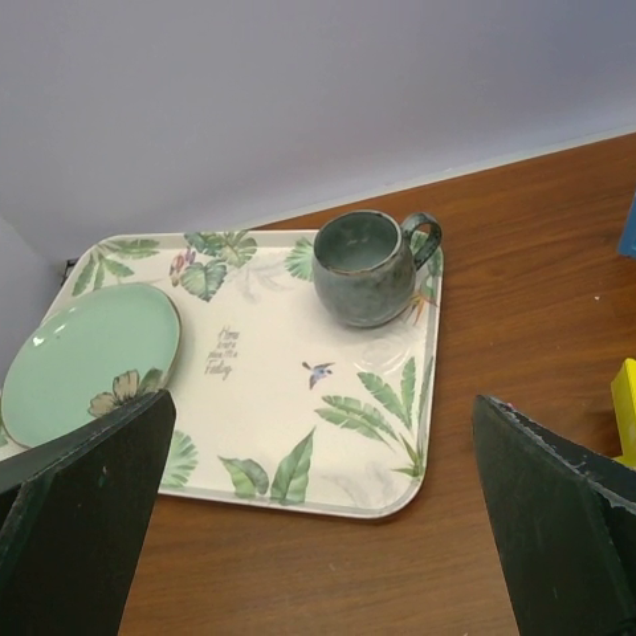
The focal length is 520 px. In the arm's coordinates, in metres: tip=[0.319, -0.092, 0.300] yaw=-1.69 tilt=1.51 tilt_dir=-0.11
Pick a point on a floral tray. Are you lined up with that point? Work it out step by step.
Floral tray: pixel (304, 410)
Where the gripper would land if lowered straight down: (414, 598)
Gap right in the picture ≈ -0.086 m
Gap up in the picture ≈ 0.156 m
Picture right, in the arm's axes = (cos(yaw), sin(yaw)) = (cos(-1.69), sin(-1.69)) = (-0.119, -0.993)
Picture up, in the arm's axes = (-sin(yaw), cos(yaw)) = (0.993, -0.119)
Move = gap right × picture right + gap up × picture up = -0.086 × (-0.119, -0.993) + 0.156 × (0.993, -0.119) = (0.165, 0.067) m
Target = tip + move = (0.319, -0.092) + (0.165, 0.067) = (0.484, -0.025) m
Length of the move = √(0.165² + 0.067²) = 0.178 m
Lined up (within 0.02 m)? 0.178 ≥ 0.02, so no
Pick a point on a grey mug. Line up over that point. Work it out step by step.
Grey mug: pixel (354, 252)
Where the gripper would land if lowered straight down: (414, 598)
Gap right in the picture ≈ -0.026 m
Gap up in the picture ≈ 0.283 m
Picture right, in the arm's axes = (cos(yaw), sin(yaw)) = (cos(-1.69), sin(-1.69)) = (-0.119, -0.993)
Picture up, in the arm's axes = (-sin(yaw), cos(yaw)) = (0.993, -0.119)
Move = gap right × picture right + gap up × picture up = -0.026 × (-0.119, -0.993) + 0.283 × (0.993, -0.119) = (0.284, -0.008) m
Target = tip + move = (0.319, -0.092) + (0.284, -0.008) = (0.603, -0.100) m
Length of the move = √(0.284² + (-0.008)²) = 0.284 m
Already lined up (within 0.02 m)? 0.284 ≥ 0.02, so no
